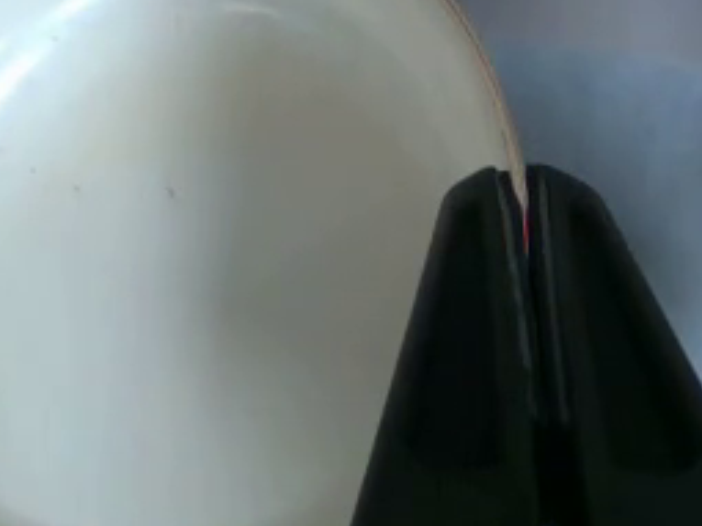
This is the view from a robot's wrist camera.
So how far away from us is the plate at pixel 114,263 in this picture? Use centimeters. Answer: approximately 18.6 cm
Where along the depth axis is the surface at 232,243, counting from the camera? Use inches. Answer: approximately 7.0 in
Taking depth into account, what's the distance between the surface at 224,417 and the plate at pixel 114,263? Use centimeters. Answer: approximately 3.9 cm
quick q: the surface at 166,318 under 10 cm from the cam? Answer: no
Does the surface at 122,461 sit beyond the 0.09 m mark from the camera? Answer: yes
